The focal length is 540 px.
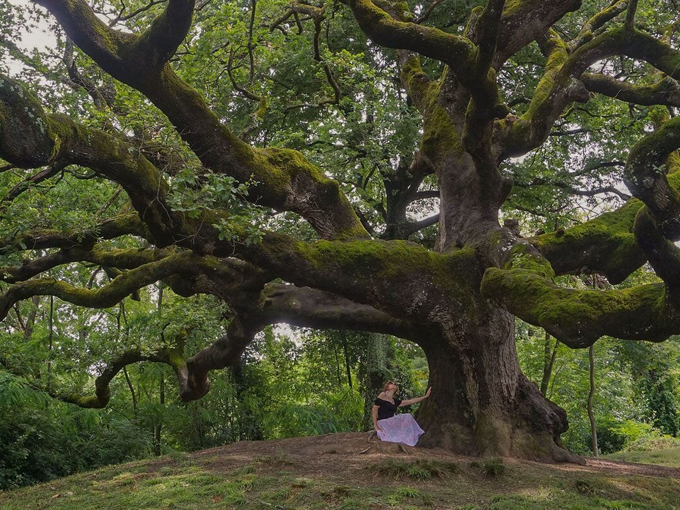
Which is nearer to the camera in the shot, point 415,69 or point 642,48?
point 642,48

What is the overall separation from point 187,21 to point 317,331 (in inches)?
478

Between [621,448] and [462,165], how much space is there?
44.4 feet

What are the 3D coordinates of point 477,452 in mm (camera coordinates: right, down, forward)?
(2017, 2904, 7921)

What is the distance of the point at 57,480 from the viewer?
27.4ft

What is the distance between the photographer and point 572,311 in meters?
5.19

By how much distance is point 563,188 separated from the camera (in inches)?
527

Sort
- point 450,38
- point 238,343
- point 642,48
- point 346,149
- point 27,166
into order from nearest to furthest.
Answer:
point 27,166 → point 450,38 → point 642,48 → point 238,343 → point 346,149

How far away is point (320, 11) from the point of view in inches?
393

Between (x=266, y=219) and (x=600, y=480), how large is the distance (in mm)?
6072

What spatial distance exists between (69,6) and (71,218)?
3379 millimetres

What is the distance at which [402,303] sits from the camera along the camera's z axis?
25.3 ft

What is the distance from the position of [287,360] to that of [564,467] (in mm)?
10012

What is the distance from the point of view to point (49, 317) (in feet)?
52.5

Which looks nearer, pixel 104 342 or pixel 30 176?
pixel 30 176

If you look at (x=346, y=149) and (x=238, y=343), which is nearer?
(x=238, y=343)

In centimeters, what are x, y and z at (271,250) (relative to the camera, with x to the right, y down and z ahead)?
(-90, -6, 703)

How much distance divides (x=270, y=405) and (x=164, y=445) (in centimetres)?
300

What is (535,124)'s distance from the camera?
27.9 ft

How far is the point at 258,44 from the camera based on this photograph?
10.2 metres

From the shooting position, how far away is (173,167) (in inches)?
278

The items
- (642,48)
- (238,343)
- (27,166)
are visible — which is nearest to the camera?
(27,166)

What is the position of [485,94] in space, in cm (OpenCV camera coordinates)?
(180, -200, 671)
